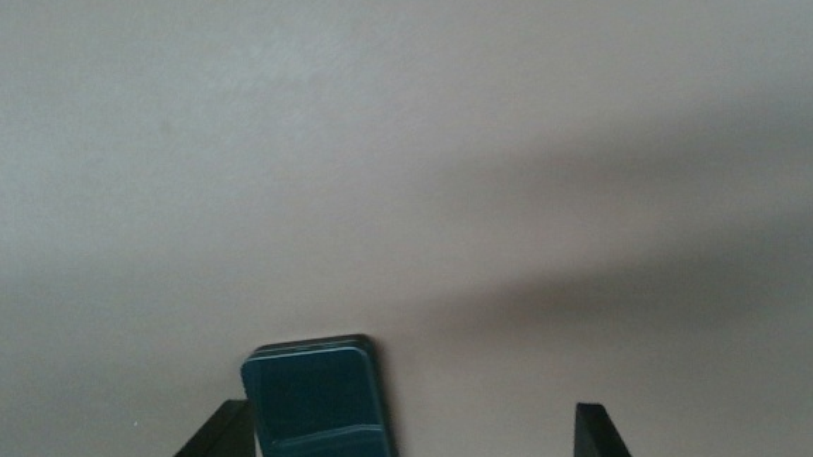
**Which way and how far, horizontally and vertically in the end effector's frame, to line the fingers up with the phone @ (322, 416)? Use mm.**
59 millimetres to the left; 62 millimetres down

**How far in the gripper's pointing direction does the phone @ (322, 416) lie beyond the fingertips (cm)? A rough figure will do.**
12 centimetres

